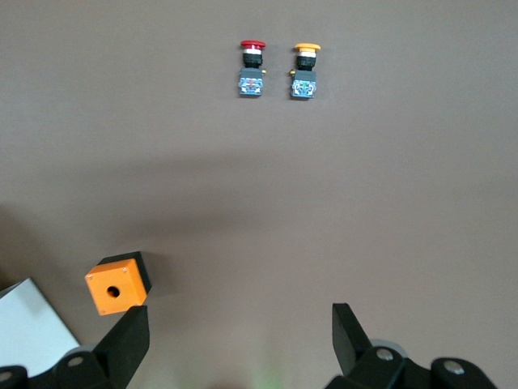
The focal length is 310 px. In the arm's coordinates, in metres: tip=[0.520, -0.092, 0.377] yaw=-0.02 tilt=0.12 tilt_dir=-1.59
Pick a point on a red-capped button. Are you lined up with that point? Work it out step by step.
Red-capped button: at (260, 44)
Going straight down, the gripper lands at: (251, 177)
Offset right in the picture ≈ 0.017 m
Offset up in the picture ≈ 0.202 m
Picture right, in the arm's axes = (cos(yaw), sin(yaw)) = (cos(-0.02), sin(-0.02)) = (1.000, -0.020)
Picture up, in the arm's axes = (-sin(yaw), cos(yaw)) = (0.020, 1.000)
Move = offset right × picture right + offset up × picture up = 0.017 × (1.000, -0.020) + 0.202 × (0.020, 1.000) = (0.021, 0.202) m
Goal = tip + move = (0.520, -0.092) + (0.021, 0.202) = (0.541, 0.110) m
Distance to move = √(0.021² + 0.202²) = 0.203 m
Lined up (within 0.02 m)? 0.203 ≥ 0.02, so no
